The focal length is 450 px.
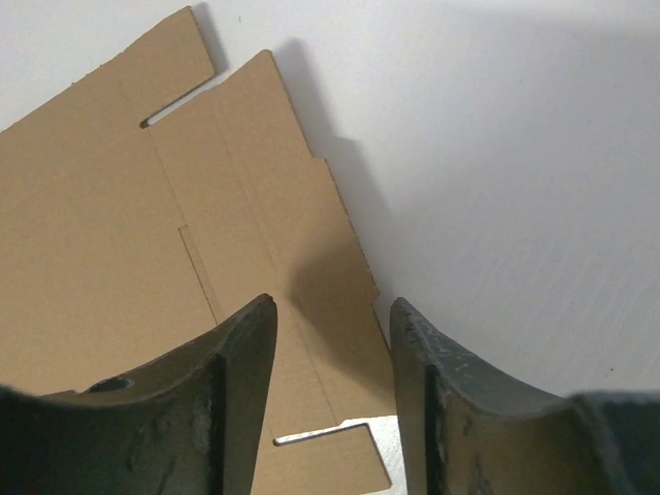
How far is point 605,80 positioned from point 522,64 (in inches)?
0.89

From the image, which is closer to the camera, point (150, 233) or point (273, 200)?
point (273, 200)

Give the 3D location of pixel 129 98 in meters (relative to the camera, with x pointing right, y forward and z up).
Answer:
(-0.078, 0.176, 0.058)

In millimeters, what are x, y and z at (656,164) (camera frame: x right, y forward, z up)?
(89, 116, 23)

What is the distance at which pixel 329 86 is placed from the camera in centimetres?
14.6

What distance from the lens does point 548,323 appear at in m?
0.131

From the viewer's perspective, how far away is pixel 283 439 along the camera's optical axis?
0.171 meters

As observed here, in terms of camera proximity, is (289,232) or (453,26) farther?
(289,232)

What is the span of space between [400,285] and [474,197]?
0.121 ft

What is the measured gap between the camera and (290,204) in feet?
0.512

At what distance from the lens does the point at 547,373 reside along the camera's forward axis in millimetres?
133

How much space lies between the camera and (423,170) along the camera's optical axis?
139mm

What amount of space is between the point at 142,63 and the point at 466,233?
0.446ft

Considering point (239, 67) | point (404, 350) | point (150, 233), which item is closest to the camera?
point (404, 350)

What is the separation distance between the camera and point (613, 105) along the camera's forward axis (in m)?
0.118

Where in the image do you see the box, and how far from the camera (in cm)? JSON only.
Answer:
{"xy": [69, 237], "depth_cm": 19.8}

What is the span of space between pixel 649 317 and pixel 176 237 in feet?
0.531

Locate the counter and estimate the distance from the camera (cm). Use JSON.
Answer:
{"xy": [585, 186], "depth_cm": 12.3}

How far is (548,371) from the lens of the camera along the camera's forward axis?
133 millimetres
